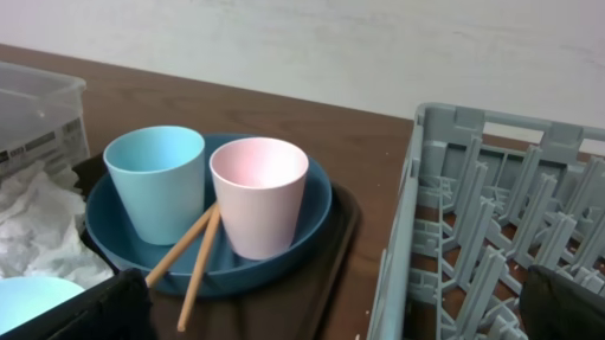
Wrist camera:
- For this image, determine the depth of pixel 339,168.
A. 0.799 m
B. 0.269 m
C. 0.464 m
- C.
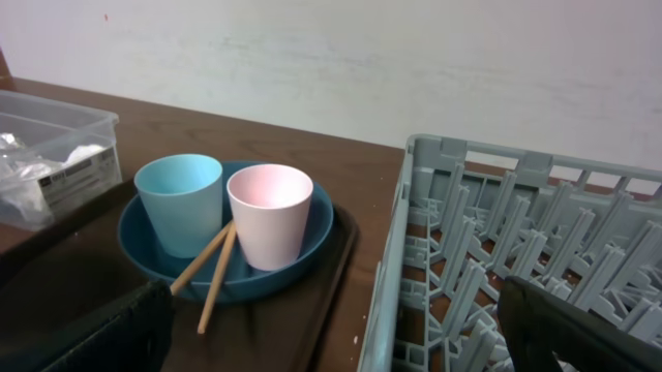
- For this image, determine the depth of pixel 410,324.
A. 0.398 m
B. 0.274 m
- B.
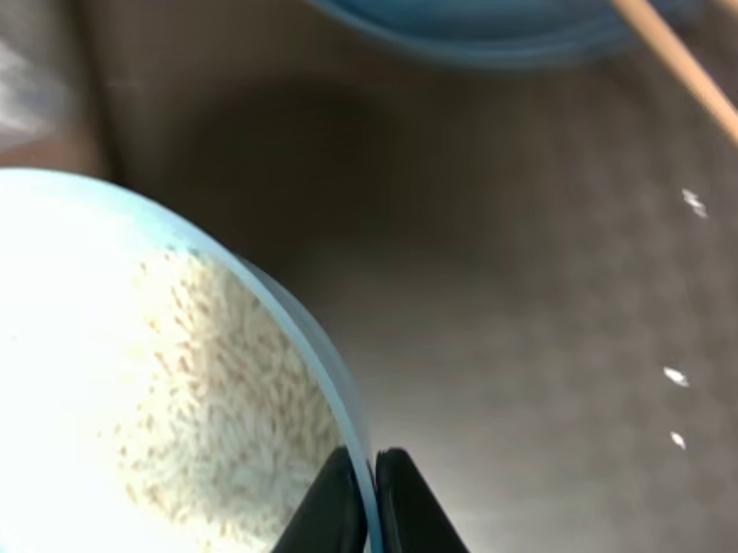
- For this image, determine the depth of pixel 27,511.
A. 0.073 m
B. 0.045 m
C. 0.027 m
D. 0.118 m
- D.
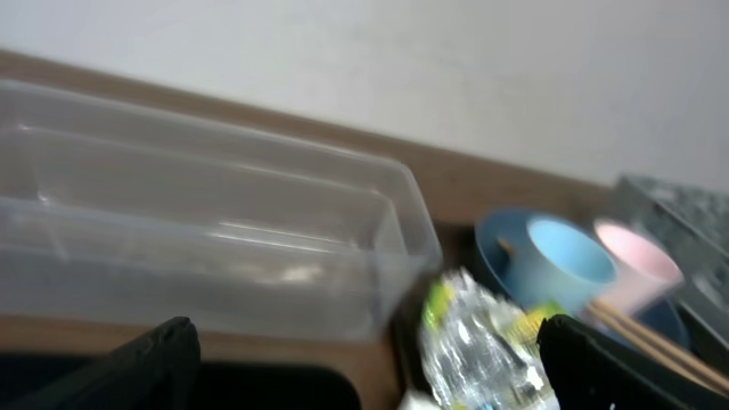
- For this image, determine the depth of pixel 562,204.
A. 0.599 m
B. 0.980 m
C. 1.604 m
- A.
